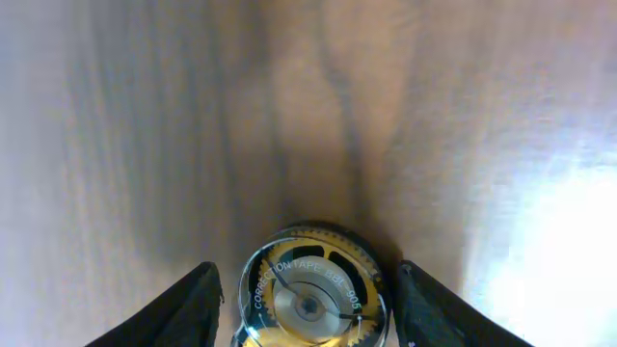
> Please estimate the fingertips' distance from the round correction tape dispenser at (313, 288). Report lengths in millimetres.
roughly 8 mm
